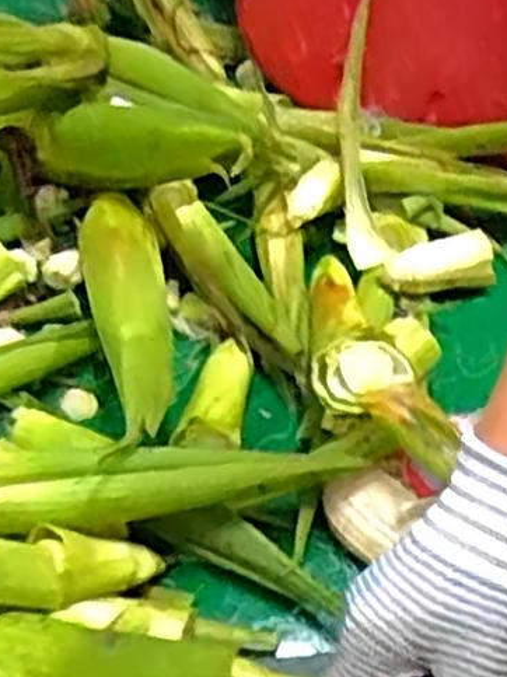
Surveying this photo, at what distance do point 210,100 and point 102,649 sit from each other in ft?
1.450

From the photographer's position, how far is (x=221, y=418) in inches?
21.22

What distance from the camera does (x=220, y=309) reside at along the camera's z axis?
60.3cm

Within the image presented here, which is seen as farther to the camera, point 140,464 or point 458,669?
point 140,464

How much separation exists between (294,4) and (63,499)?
423 millimetres

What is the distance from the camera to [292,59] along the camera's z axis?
2.417ft

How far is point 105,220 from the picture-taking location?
2.003 ft

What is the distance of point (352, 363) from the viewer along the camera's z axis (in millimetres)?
502

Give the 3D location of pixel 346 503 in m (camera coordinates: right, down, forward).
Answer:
(0.050, 0.088, 0.498)

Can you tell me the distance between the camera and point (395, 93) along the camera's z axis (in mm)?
698

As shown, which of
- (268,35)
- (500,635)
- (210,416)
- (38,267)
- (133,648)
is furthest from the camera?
(268,35)

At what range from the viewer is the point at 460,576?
346 millimetres

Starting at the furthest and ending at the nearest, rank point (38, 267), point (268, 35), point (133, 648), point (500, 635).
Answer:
point (268, 35), point (38, 267), point (133, 648), point (500, 635)

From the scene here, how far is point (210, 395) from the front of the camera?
0.555 metres

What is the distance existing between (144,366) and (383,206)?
0.238m

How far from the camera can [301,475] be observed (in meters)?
0.490

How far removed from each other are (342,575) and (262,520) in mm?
53

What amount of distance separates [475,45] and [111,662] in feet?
1.632

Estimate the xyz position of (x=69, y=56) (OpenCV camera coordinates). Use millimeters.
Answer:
(-121, -188, 658)

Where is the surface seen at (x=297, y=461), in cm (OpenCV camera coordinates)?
(2.3, 6.4, 48.8)

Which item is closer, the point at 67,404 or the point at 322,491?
the point at 322,491

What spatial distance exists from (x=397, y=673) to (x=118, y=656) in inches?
5.05

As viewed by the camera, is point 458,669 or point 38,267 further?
point 38,267
